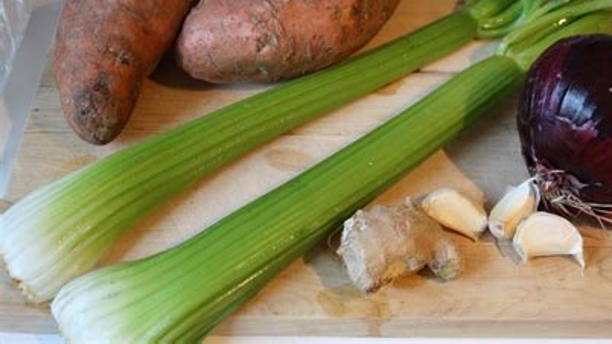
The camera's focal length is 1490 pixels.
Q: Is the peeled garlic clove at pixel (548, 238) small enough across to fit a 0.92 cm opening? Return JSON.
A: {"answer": false}
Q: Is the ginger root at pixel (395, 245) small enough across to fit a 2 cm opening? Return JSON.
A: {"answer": false}
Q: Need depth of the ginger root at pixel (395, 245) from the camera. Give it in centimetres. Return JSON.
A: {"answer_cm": 68}
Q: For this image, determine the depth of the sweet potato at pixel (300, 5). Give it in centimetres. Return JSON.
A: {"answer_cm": 77}
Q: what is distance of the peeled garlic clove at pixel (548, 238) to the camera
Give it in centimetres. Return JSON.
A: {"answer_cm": 70}
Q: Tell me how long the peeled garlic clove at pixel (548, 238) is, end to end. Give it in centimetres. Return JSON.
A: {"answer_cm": 3}
